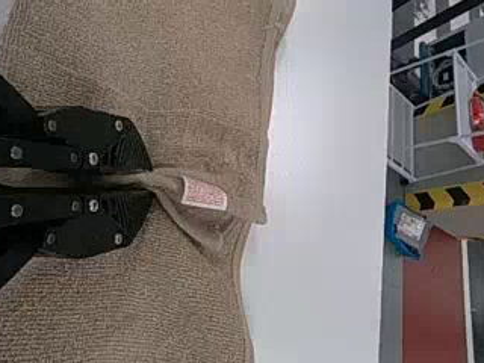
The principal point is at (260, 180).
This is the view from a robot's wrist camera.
What is the position of the small white label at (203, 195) in mm, measured from the camera along the axes x right, y forward, z up?
-33, 192, -9

